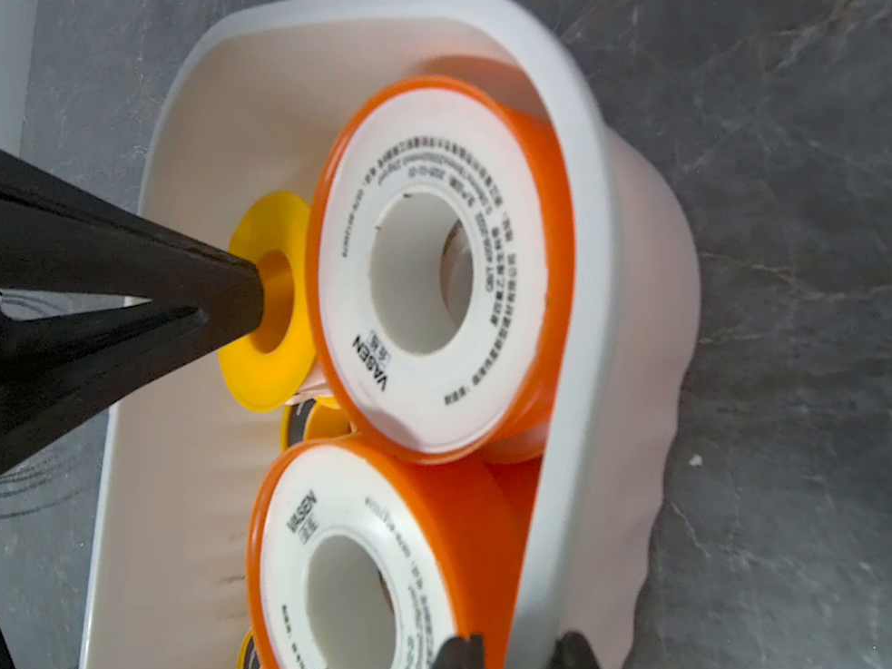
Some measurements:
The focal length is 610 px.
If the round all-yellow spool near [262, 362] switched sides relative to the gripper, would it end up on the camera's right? yes
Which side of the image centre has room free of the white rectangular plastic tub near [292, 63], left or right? right
